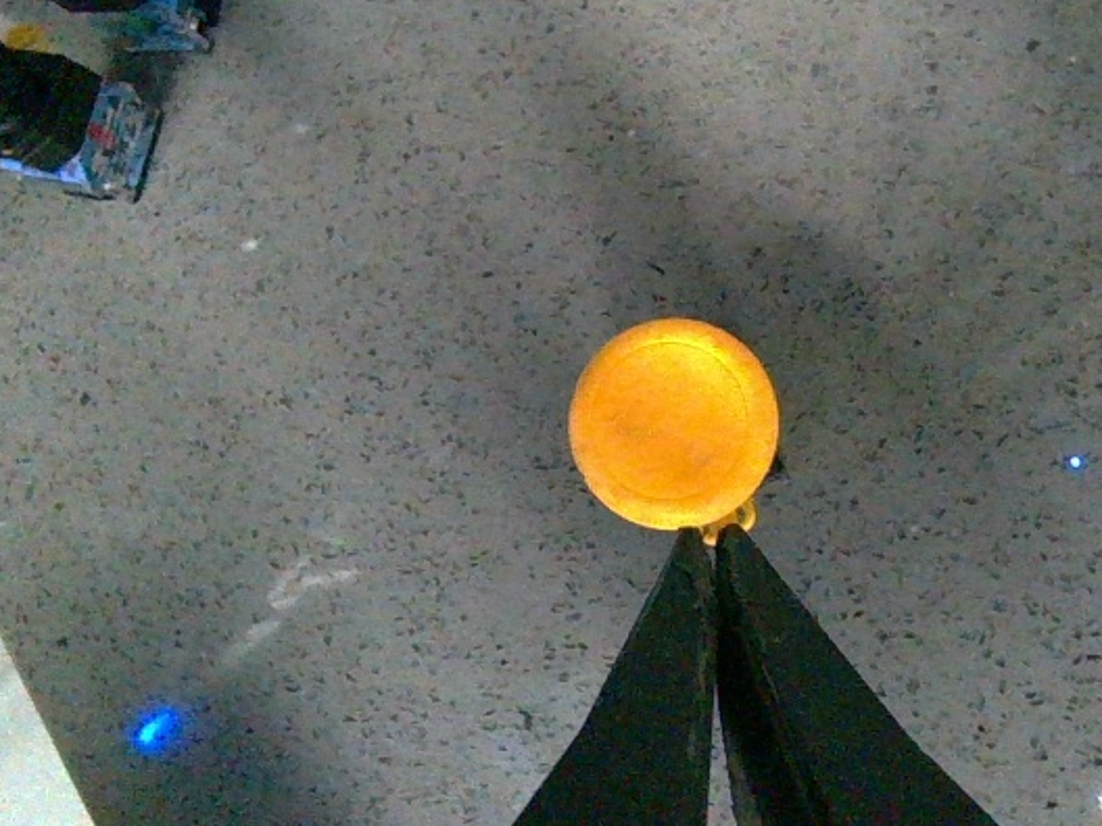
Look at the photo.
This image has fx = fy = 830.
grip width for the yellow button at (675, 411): 3.5 centimetres
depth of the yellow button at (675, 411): 14.1 centimetres
